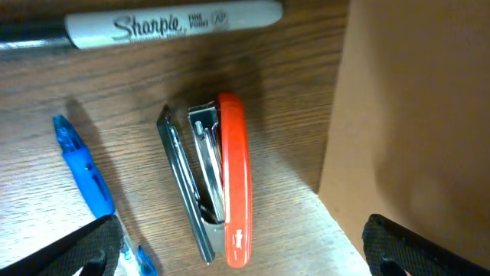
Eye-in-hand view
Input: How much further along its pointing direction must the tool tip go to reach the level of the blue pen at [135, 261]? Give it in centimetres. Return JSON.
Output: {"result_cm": 3.5}
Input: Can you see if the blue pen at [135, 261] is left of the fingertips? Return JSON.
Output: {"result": true}
